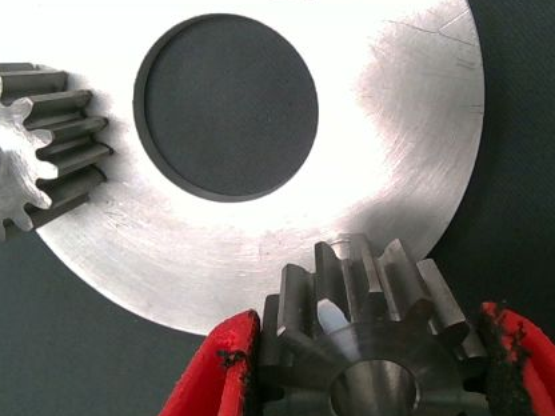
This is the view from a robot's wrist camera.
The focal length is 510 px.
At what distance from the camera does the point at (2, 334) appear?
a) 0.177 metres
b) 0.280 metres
a) 0.177 metres
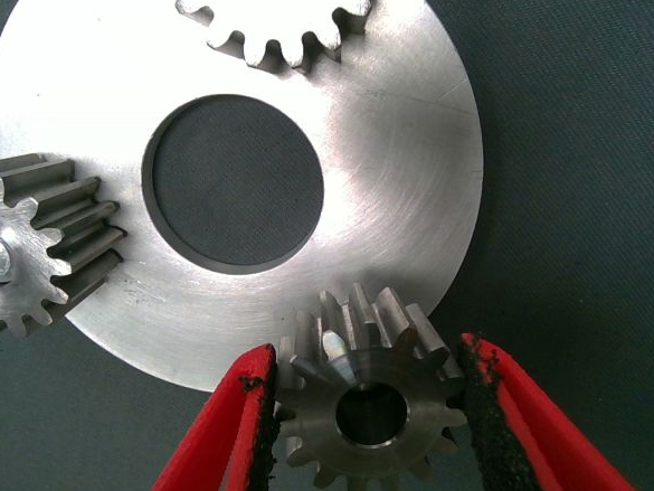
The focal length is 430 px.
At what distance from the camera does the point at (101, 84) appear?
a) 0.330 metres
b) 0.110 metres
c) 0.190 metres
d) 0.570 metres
b) 0.110 metres
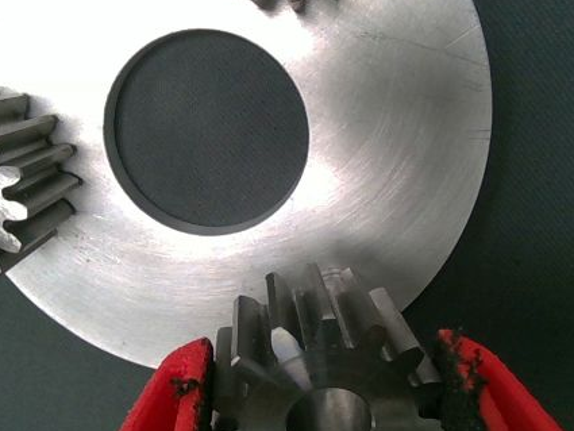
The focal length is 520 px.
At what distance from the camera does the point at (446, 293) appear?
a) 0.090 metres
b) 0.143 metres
b) 0.143 metres
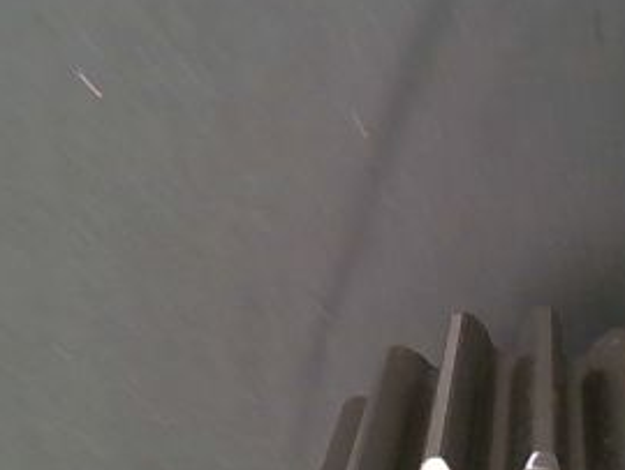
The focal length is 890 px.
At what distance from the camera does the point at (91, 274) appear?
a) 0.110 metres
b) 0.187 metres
b) 0.187 metres
